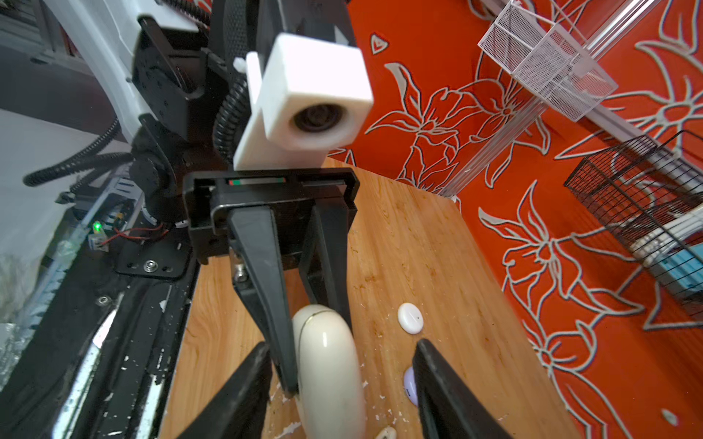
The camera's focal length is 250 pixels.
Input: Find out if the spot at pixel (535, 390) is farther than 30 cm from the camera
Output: yes
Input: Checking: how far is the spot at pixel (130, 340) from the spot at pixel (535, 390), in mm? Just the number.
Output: 686
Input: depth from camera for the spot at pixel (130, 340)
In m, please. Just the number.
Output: 0.259
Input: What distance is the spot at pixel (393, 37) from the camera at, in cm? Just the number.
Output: 53.0
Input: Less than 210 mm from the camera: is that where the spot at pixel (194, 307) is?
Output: no
